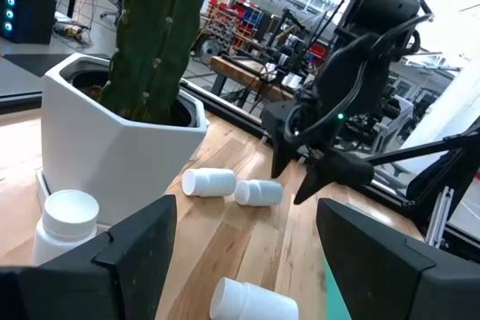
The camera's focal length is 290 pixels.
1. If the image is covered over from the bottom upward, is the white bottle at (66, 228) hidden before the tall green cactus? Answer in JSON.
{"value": "yes"}
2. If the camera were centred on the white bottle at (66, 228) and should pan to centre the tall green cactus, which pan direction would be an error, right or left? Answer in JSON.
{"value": "left"}
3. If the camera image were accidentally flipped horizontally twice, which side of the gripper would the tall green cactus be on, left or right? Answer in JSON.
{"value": "left"}
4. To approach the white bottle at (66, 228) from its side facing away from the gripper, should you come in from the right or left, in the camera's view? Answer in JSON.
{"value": "left"}
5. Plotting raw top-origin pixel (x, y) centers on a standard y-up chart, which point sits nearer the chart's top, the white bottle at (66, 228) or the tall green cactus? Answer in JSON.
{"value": "the white bottle"}
